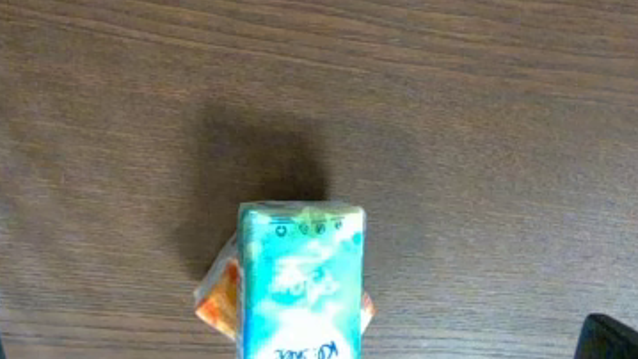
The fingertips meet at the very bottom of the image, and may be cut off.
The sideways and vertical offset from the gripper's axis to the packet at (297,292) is 0.002 m right and 0.087 m down.
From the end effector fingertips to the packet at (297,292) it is 0.147 m.
